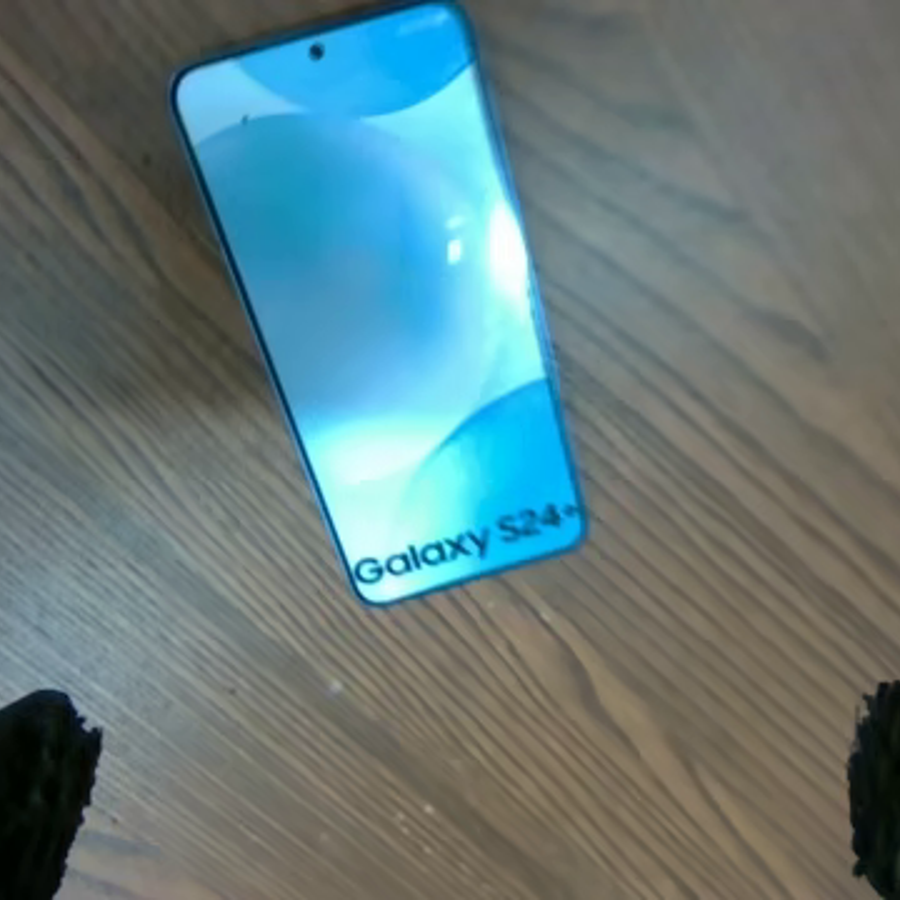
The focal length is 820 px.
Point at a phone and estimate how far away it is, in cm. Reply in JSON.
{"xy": [338, 126], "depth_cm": 19.7}
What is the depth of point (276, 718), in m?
0.269
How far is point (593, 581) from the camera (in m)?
0.268
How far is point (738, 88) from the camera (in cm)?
21.8
